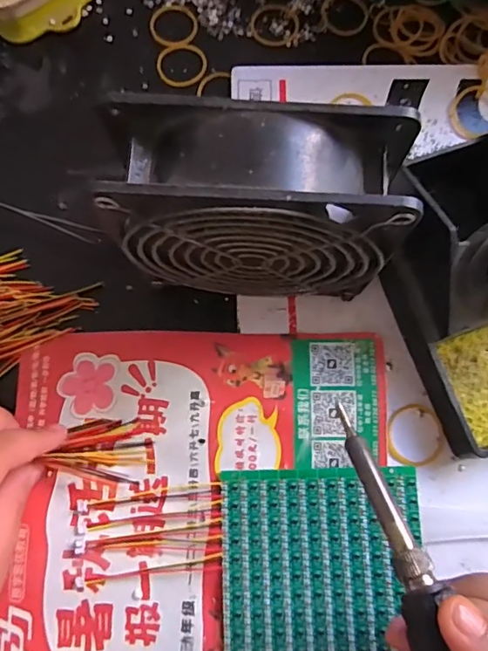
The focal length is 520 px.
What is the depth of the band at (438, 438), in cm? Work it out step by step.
Opposite edges: (416, 403), (416, 467)
True span ~ 3.4 cm
Apparent span = 467 - 403 = 64 px
Distance from the camera = focal length * true span / apparent span = 520 * 3.4 / 64 = 27.6 cm
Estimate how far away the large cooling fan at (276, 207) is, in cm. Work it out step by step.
Opposite edges: (90, 188), (423, 205)
True span ~ 15.2 cm
Apparent span = sqrt((423 - 90)**2 + (205 - 188)**2) = 333 px
Distance from the camera = focal length * true span / apparent span = 520 * 15.2 / 333 = 23.7 cm
